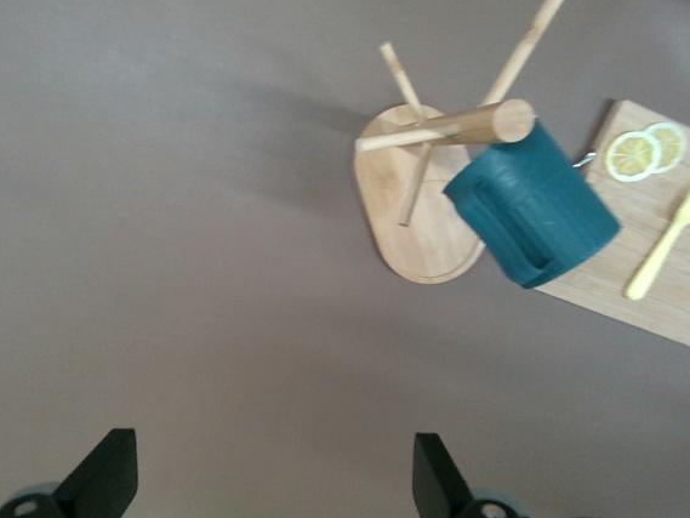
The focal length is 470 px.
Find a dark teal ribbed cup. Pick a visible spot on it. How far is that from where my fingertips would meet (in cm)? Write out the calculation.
Where the fingertips would meet: at (276, 459), depth: about 16.4 cm
Dark teal ribbed cup: at (522, 197), depth: about 30.5 cm
Ahead = object depth - fingertip depth = 30.5 - 16.4 = 14.1 cm
Right of the fingertips: about 15.1 cm
Down from the fingertips: about -11.7 cm
Distance = sqrt(ahead^2 + right^2 + down^2) = sqrt(14.1^2 + 15.1^2 + (-11.7)^2) = 23.7 cm
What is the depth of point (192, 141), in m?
0.546
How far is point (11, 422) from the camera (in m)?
0.633
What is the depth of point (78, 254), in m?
0.575
